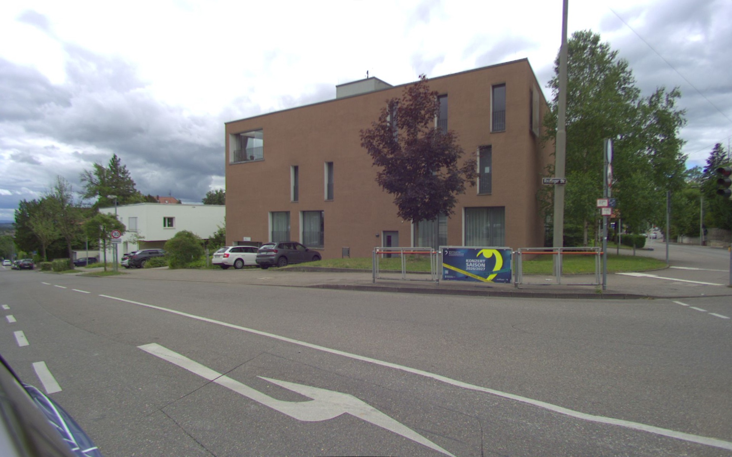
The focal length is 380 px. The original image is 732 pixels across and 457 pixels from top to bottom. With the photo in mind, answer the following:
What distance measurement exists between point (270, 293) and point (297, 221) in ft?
51.8

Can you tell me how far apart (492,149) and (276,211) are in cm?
1588

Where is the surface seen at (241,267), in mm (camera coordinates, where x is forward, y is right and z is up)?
(24161, -7517, -2507)

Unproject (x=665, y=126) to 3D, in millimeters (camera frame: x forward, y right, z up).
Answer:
(18748, 15025, 4846)

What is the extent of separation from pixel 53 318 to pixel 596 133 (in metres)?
22.8

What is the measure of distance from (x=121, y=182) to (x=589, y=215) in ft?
287

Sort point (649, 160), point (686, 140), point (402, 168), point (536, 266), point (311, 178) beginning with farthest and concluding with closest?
point (311, 178) → point (686, 140) → point (649, 160) → point (402, 168) → point (536, 266)

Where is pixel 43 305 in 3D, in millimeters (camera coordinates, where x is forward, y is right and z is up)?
(10602, -8842, -2137)

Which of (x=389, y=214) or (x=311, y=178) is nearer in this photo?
(x=389, y=214)

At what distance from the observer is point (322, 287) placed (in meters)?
12.3

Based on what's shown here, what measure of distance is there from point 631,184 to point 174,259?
29.2 m

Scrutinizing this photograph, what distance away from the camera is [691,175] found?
64.2ft

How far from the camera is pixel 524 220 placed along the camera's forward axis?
19.2 meters

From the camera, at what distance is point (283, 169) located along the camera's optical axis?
91.8ft

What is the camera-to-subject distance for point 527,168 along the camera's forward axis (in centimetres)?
1949

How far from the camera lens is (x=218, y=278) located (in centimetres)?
1881

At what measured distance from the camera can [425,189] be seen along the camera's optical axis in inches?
604

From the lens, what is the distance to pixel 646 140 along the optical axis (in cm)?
1931

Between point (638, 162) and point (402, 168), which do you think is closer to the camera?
point (402, 168)

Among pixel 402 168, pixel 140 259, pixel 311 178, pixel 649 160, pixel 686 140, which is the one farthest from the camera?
pixel 140 259

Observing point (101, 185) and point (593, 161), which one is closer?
point (593, 161)

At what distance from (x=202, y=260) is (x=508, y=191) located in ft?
77.5

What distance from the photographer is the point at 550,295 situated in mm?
9151
